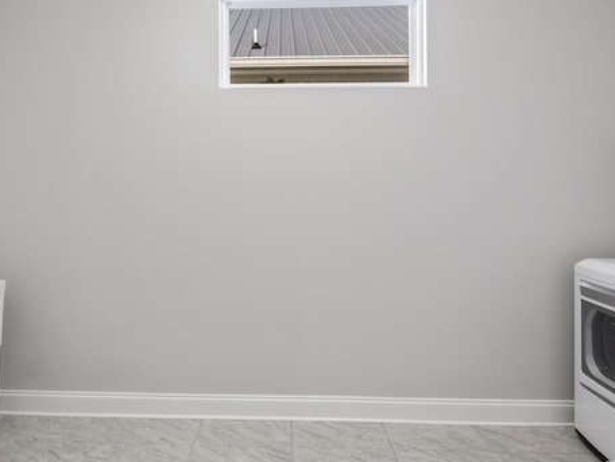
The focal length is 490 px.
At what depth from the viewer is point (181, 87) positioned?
93.1 inches

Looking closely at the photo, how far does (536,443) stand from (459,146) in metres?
1.38

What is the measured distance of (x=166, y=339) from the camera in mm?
2396

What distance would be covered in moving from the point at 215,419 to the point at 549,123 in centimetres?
214

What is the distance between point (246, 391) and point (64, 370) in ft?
3.01

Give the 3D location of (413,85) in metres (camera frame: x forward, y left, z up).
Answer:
(2.47, -0.51, 0.71)

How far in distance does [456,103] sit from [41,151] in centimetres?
203

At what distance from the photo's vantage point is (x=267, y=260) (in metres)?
2.41

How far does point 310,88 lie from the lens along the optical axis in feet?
7.83

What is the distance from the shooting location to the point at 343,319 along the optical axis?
2432 mm

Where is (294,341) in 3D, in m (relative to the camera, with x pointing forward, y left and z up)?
(2.42, 0.07, -0.54)

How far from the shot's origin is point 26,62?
2.32m

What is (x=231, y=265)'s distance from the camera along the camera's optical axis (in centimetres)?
241

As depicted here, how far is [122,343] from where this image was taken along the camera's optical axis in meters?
2.39

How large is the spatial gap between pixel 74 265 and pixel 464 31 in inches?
86.7

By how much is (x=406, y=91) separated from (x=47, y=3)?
180 cm

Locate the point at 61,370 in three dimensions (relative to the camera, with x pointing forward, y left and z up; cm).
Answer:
(237, 123, -70)

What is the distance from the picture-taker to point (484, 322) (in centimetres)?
246
